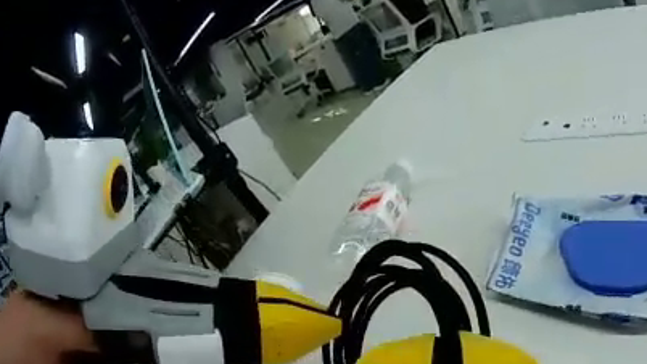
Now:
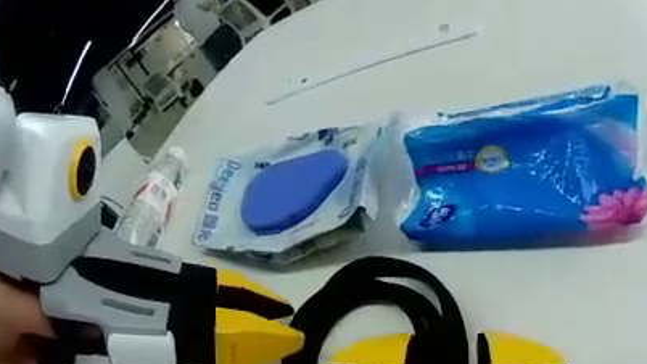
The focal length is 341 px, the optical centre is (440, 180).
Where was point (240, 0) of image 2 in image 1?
[386, 3]
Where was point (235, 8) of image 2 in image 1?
[378, 10]
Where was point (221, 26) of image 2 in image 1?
[358, 23]
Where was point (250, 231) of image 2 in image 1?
[582, 288]
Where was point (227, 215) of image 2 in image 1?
[533, 263]
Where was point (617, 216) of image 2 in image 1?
out of view
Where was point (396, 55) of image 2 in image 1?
out of view
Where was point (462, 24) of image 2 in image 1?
out of view
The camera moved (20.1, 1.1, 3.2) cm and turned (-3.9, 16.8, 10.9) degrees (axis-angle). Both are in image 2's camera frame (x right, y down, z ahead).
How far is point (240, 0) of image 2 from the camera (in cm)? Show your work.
Same point in image 1: (386, 3)
Lens distortion: too large to triangulate
Depth by eye ≈ 218.7 cm
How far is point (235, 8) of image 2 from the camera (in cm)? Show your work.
Same point in image 1: (378, 10)
Lens distortion: too large to triangulate
Depth by eye ≈ 229.0 cm
